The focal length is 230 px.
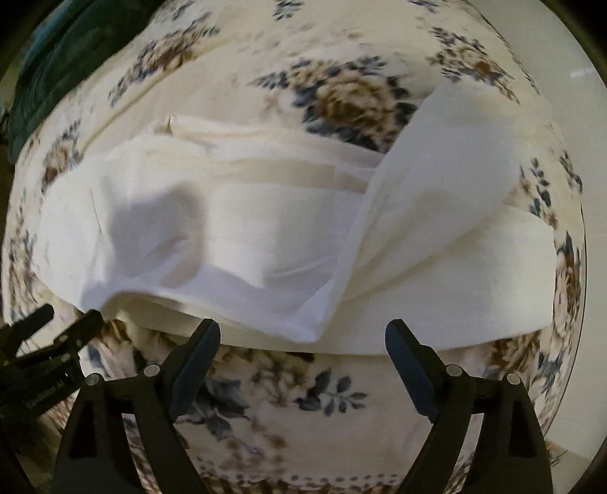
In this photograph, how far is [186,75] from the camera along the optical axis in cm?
26.6

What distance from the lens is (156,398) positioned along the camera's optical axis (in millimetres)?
53

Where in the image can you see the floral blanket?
[288,410]

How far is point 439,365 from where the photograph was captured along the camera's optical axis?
7.1cm

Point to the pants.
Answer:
(264, 235)

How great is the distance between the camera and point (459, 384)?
58mm

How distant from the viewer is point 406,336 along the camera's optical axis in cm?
8.8

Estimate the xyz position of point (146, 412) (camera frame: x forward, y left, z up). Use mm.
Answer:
(46, 46, -46)

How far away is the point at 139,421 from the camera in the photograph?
4.2 cm

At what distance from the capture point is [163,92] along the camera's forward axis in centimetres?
26.4

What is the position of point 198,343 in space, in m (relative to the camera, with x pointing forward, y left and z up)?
(0.085, 0.042, -0.035)

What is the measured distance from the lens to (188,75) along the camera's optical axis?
26.5 centimetres
